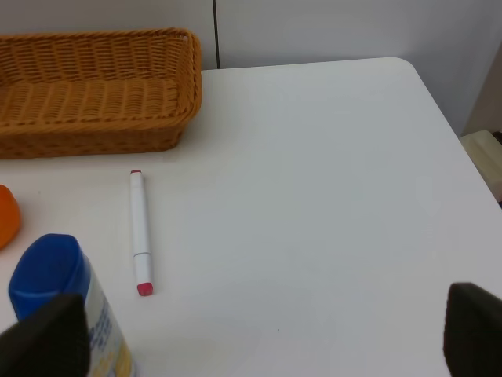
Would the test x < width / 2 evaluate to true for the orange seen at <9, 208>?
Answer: yes
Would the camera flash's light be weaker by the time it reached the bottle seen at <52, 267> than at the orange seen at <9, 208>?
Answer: no
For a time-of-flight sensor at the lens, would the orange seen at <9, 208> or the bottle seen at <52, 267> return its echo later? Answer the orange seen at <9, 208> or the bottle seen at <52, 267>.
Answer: the orange
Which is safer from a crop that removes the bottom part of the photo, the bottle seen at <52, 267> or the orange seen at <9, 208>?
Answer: the orange
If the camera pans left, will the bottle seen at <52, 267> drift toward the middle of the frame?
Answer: yes
